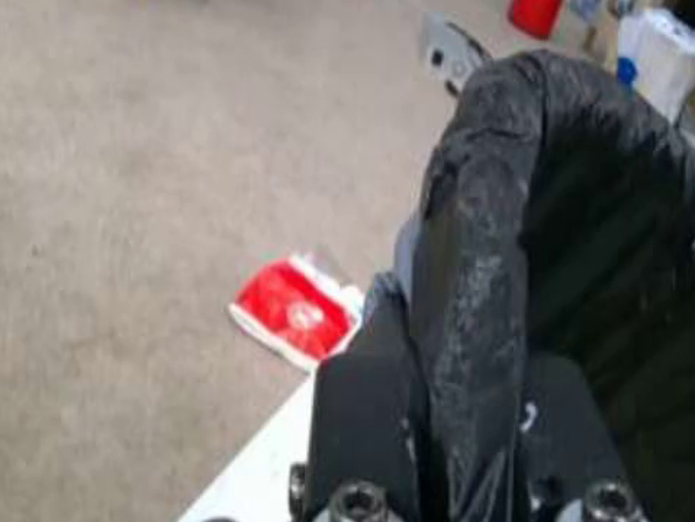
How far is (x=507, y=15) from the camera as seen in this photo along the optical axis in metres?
2.813

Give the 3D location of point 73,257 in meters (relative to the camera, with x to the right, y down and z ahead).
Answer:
(-0.343, -0.002, 0.902)

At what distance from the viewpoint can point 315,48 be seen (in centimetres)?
176.6

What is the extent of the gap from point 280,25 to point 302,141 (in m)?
0.501

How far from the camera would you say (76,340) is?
80.2cm

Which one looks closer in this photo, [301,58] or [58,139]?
[58,139]

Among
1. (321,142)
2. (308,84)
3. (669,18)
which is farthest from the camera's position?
(669,18)

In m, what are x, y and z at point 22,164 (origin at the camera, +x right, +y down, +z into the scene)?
(-0.448, -0.098, 1.004)

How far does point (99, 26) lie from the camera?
4.627 ft

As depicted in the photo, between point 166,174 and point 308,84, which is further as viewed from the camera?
point 308,84

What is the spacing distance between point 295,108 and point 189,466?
0.843m

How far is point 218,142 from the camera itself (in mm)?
1254

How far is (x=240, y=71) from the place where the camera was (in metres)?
1.503

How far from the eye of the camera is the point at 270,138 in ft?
4.381

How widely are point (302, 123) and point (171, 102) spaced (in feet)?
0.856

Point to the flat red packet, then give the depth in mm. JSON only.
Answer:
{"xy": [298, 309], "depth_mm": 921}

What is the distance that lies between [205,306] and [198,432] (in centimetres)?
18.5

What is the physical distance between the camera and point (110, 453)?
27.88 inches
